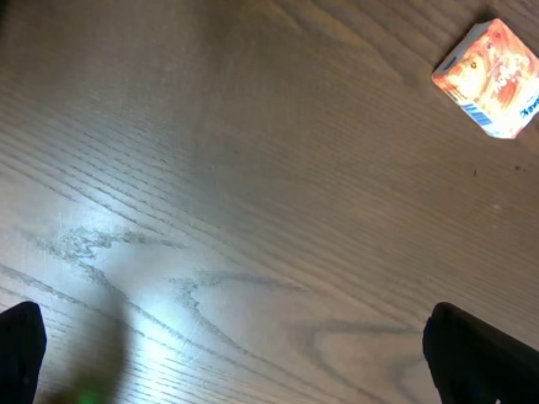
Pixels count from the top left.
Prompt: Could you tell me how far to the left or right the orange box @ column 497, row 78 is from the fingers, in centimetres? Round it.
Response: right: 19

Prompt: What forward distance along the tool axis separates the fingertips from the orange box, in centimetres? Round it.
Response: 21

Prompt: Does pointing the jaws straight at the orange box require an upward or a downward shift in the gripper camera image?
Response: up

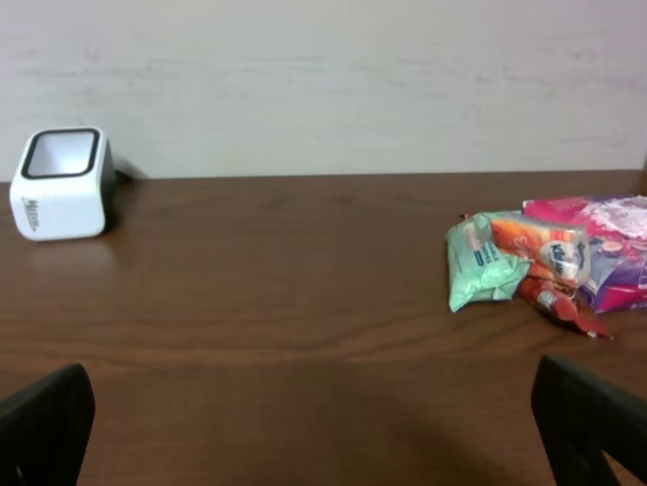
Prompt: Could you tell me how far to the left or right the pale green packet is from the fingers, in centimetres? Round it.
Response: right: 15

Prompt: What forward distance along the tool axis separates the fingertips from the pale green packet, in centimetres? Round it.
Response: 27

